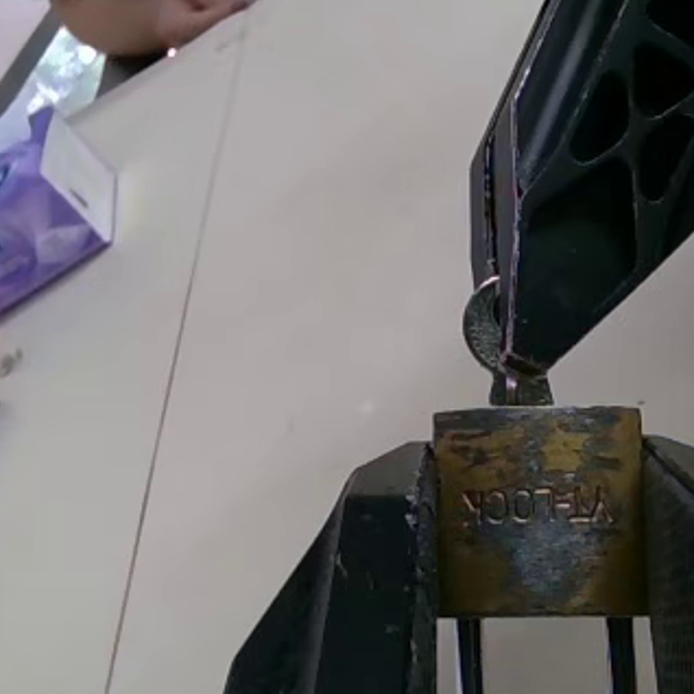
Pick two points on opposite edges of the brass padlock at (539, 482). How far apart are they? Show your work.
True span ~ 2.2 cm
Endpoints: (537, 408), (544, 613)
Apparent span = sqrt((544 - 537)**2 + (613 - 408)**2) = 205 px
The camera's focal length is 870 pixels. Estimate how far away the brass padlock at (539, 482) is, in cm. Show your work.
Depth = focal length * true span / apparent span = 870 * 2.2 / 205 = 9.3 cm
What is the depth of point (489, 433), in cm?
9.4
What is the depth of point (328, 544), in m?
0.076
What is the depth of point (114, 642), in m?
0.299
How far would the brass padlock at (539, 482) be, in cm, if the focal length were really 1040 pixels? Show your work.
Depth = focal length * true span / apparent span = 1040 * 2.2 / 205 = 11.2 cm
